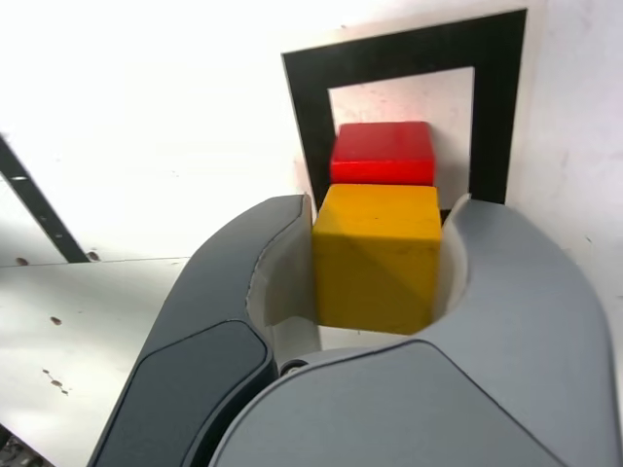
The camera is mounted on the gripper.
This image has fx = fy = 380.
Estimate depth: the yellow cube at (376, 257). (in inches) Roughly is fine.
5
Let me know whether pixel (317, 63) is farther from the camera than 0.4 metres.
no
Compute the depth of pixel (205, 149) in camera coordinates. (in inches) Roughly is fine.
8
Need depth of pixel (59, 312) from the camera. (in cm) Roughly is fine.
31
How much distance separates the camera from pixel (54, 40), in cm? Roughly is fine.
18
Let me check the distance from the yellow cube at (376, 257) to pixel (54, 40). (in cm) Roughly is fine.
18
